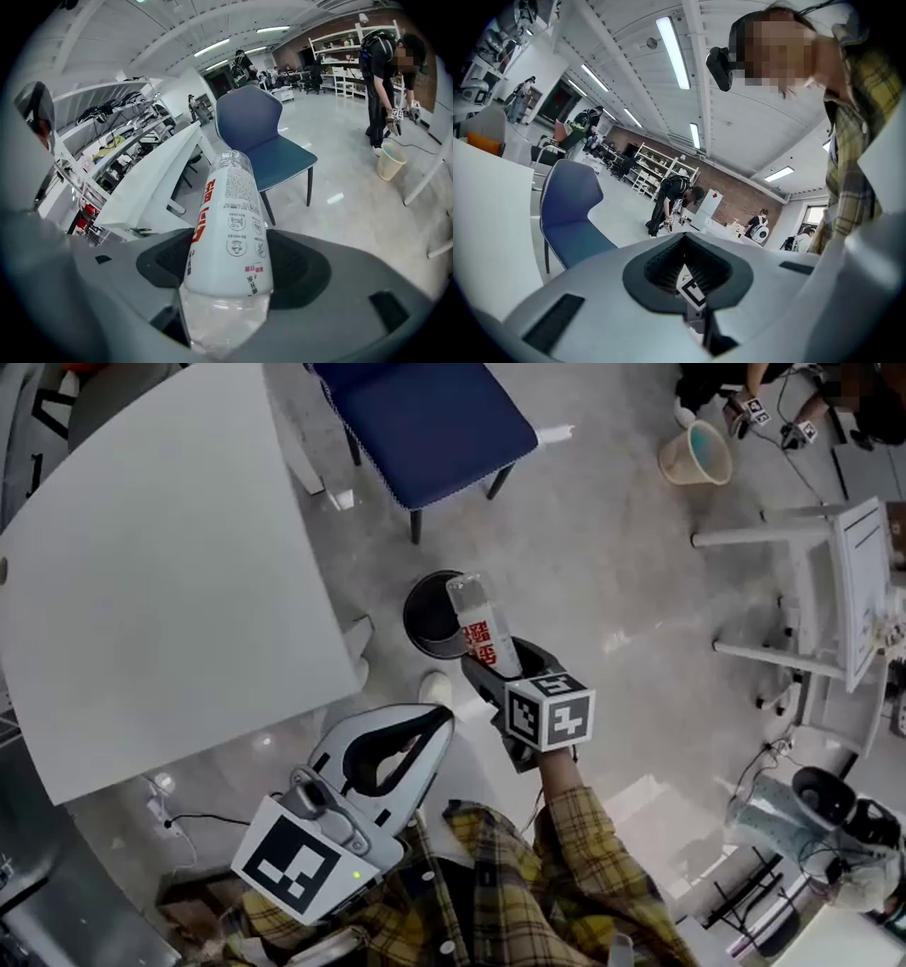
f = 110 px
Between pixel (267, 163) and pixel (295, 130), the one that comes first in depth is pixel (267, 163).
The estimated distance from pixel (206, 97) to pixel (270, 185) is five hundred sixty-three centimetres.
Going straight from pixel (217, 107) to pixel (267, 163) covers forty-five centimetres.
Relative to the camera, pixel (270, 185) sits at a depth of forty-eight centimetres.
